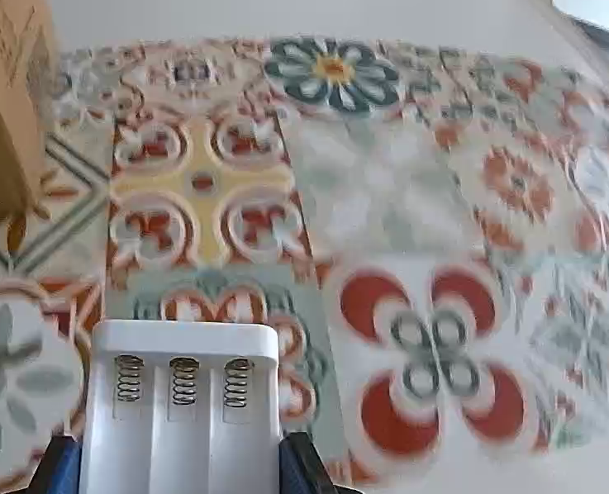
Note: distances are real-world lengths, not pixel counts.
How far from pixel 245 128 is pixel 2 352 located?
17.2 cm

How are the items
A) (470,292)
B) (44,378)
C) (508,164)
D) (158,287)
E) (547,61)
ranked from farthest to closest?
(547,61) → (508,164) → (470,292) → (158,287) → (44,378)

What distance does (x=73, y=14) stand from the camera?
349 millimetres

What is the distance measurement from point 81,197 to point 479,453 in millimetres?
217

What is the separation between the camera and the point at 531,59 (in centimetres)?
39.6

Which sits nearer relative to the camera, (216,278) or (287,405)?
(287,405)

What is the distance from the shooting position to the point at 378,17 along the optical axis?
388mm

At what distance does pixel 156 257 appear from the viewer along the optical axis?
218 millimetres

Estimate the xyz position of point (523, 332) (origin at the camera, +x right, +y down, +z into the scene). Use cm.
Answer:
(10.6, 3.6, 22.5)

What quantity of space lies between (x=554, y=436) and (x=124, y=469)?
0.184 m

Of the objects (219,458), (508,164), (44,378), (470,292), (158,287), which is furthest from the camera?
(508,164)

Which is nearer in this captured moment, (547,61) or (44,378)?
(44,378)

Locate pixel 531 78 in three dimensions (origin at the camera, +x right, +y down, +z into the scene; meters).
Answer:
(0.192, -0.140, 0.373)

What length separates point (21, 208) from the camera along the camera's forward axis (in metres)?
0.218

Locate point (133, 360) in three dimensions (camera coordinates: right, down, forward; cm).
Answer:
(-4.0, 2.7, 11.4)

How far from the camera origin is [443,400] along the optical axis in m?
0.198

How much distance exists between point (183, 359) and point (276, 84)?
23.0 cm

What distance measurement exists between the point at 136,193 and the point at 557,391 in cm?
22.1

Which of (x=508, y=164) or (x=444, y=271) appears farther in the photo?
(x=508, y=164)

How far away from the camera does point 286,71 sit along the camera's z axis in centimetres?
31.8

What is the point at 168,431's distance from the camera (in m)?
0.109

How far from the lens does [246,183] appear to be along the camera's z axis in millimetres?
251

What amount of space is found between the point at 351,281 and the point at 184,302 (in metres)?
0.074
